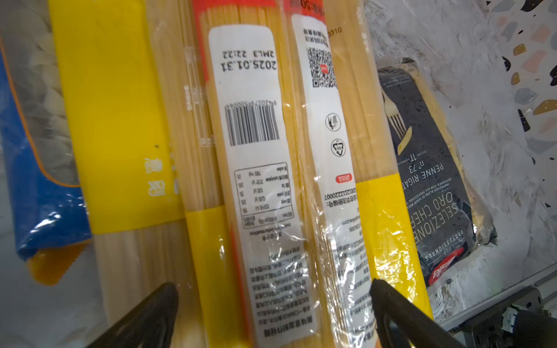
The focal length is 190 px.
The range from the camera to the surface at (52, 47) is 4.9 inches.
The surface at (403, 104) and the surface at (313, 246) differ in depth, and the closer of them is the surface at (313, 246).
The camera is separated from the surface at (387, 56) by 12.0 inches.
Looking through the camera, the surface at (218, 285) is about 4.3 inches away.
